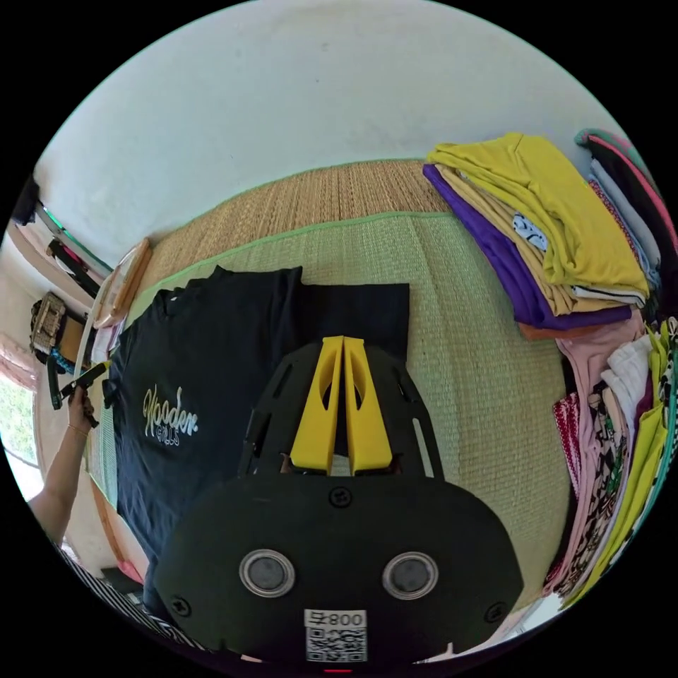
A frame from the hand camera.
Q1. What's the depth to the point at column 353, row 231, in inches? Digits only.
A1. 11.0

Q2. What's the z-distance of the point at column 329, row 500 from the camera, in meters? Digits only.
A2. 0.044

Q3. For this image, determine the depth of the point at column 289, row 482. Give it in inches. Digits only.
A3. 1.8

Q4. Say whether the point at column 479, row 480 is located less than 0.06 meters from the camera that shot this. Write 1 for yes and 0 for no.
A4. 0

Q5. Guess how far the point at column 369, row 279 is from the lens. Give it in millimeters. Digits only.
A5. 250

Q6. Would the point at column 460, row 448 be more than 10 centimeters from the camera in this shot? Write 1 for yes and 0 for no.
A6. 1

